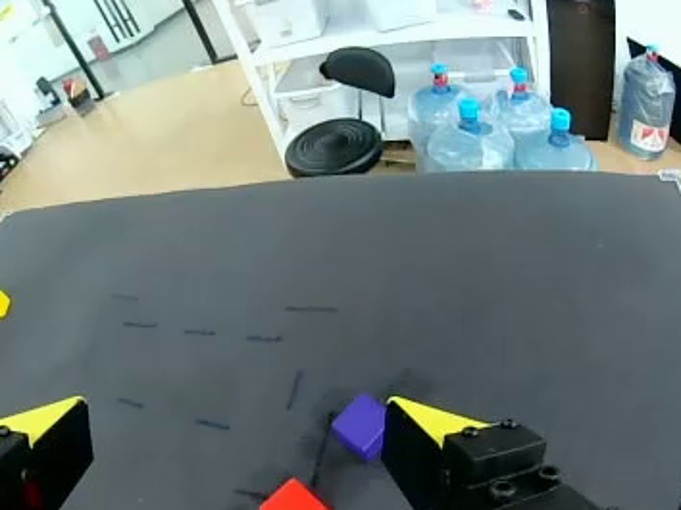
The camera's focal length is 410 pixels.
Query: What's the camera depth reading for the point at [345, 181]?
Result: Approx. 0.452 meters.
Query: Can you tell how far the point at [274, 185] is from the camera?
Result: Approx. 0.477 meters.
Query: How far are the point at [176, 37] and the point at [329, 472] from each other?
Result: Approx. 3.824 meters.
Query: Could you check which is nearer to the camera, the point at [329, 472] or the point at [356, 272]?
Result: The point at [329, 472].
Query: What's the camera depth reading for the point at [176, 37]?
Result: Approx. 3.090 meters.
Query: What's farther from the viewpoint: the point at [470, 264] or the point at [202, 224]?
Result: The point at [202, 224].
Query: Q: distance between the point at [345, 181] and the point at [202, 224]?
Result: Approx. 0.173 meters.
